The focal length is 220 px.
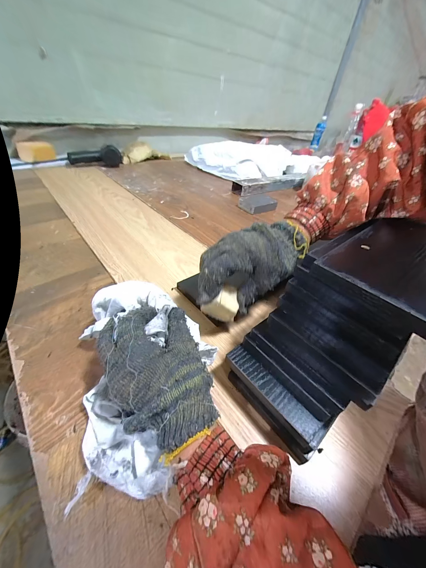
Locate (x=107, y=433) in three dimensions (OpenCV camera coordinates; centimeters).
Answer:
(-10.1, 14.3, 20.6)

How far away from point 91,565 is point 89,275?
32.9cm

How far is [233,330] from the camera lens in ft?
0.976

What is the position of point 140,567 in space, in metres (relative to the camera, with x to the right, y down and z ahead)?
(-0.052, 0.205, 0.155)

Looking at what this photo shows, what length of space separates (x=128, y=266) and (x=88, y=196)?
382 millimetres

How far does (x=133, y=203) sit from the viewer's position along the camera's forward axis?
61.6 cm

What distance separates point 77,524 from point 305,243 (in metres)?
0.330

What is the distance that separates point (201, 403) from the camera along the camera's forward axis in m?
0.180

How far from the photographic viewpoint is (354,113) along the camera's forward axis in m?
1.215

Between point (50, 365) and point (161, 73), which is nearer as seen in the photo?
point (50, 365)

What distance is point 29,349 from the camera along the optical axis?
266 mm

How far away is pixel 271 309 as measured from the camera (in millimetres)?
333

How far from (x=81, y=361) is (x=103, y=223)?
1.168ft

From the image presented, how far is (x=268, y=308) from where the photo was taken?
0.334m

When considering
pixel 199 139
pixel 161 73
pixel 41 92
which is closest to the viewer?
pixel 41 92

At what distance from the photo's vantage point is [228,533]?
0.383 feet

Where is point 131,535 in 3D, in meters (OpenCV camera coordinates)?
(-0.063, 0.194, 0.166)

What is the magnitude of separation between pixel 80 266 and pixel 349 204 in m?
0.415

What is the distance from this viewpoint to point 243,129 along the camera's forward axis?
1454 mm

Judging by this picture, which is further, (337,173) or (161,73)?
(161,73)

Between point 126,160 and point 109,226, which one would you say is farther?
point 126,160

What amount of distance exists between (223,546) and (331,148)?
1.703m

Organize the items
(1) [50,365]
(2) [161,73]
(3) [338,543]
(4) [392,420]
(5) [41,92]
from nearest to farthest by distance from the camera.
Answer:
(3) [338,543]
(4) [392,420]
(1) [50,365]
(5) [41,92]
(2) [161,73]
